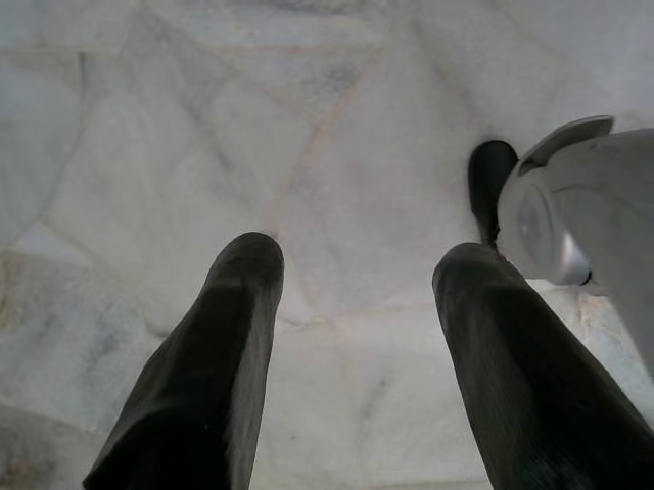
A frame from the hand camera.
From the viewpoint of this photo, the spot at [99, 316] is 69.9 cm away.
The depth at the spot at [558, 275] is 25.2 cm.
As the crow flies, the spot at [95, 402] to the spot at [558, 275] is 80.4 cm.
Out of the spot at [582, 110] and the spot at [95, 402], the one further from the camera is the spot at [95, 402].
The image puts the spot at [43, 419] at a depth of 78.4 cm.
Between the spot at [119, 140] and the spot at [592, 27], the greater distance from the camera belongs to the spot at [119, 140].
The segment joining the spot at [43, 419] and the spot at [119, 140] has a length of 56.7 cm.
